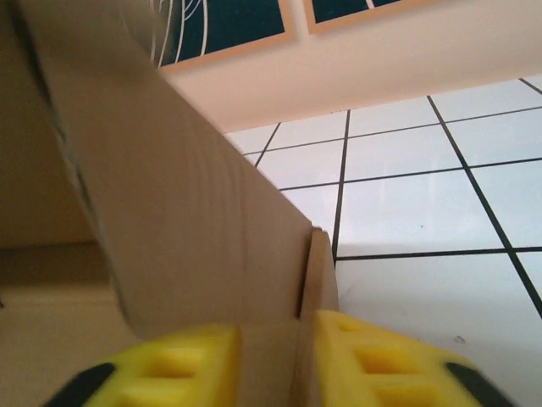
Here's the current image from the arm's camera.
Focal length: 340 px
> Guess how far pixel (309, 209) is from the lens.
around 27.8 cm
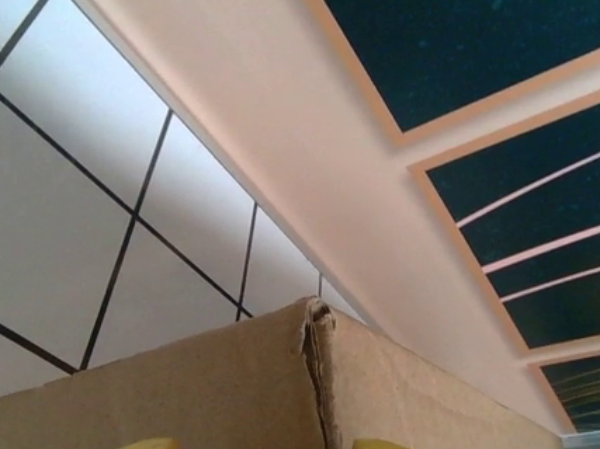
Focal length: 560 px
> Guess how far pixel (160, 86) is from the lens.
around 37.2 cm
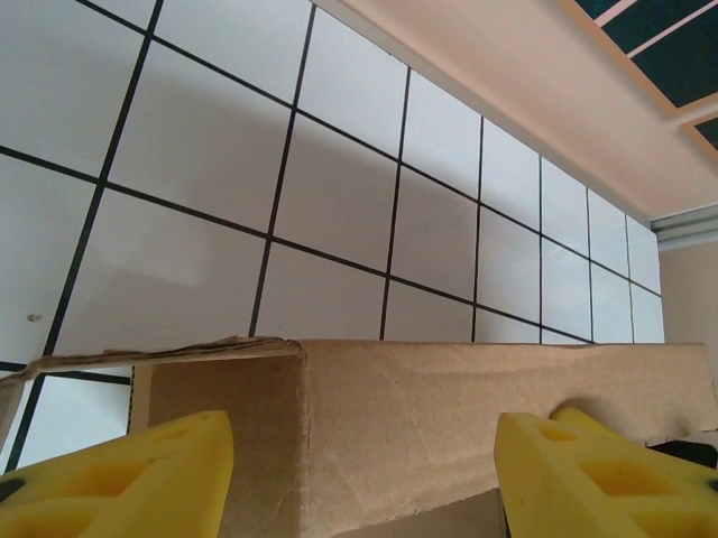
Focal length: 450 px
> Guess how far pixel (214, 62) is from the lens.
around 28.9 cm
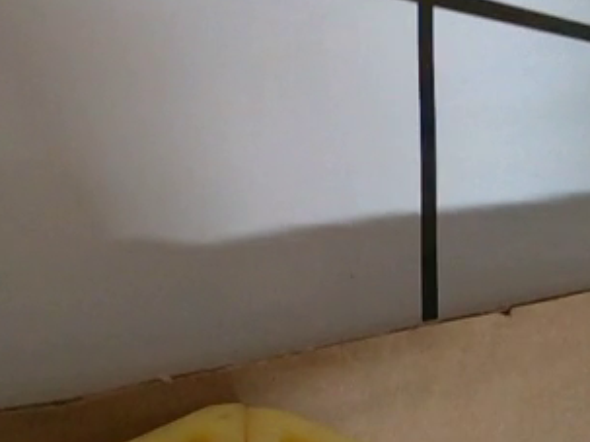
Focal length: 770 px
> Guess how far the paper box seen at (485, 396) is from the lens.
around 14.3 cm
